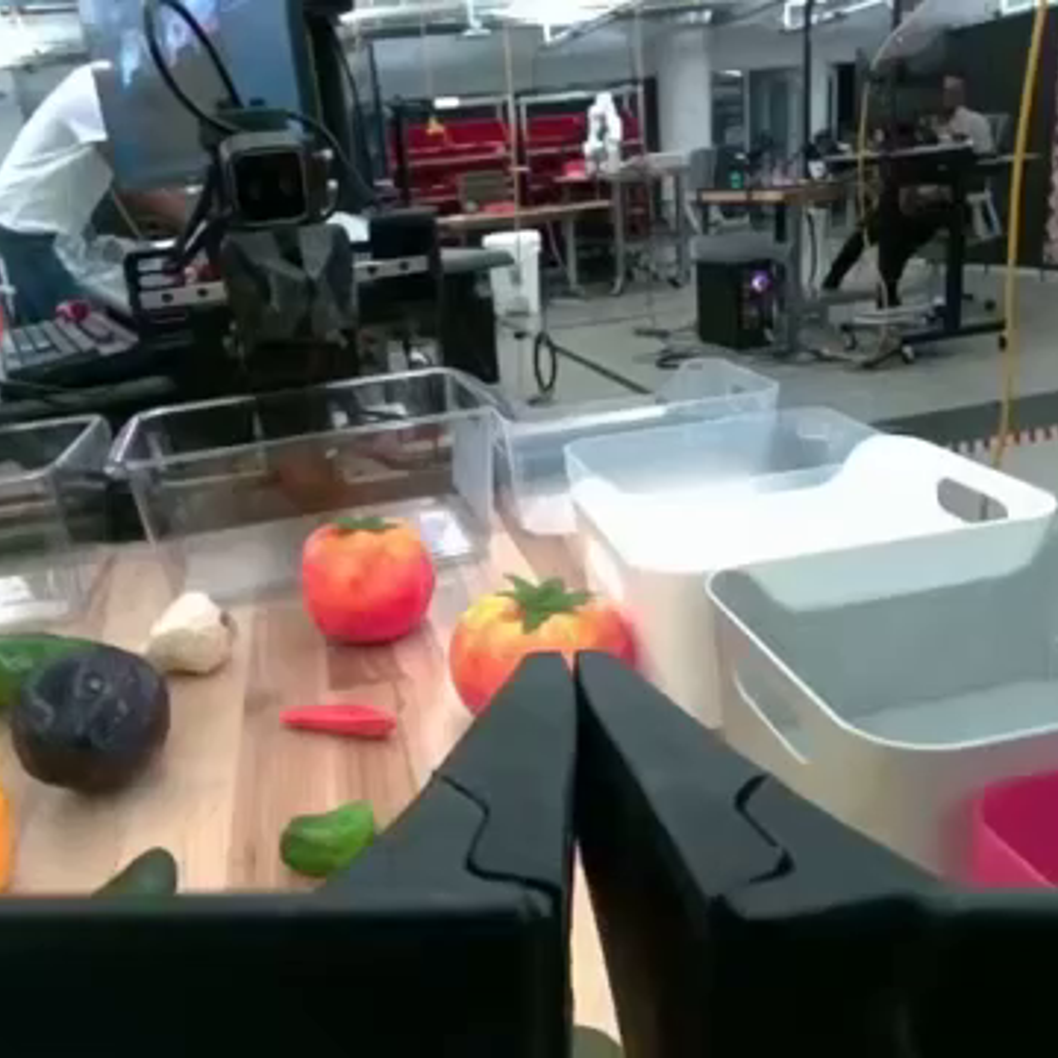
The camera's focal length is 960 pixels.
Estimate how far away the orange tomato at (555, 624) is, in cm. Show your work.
Physical size ≈ 7.1 cm
Edge pixels: (452, 658), (611, 607)
Size in the image = √((611 - 452)² + (658 - 607)²) = 167 px
Depth = focal length × physical size / size in the image = 960 × 7.1 / 167 = 40.8 cm
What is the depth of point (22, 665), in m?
0.467
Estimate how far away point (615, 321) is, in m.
4.605
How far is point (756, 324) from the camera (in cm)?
450.7
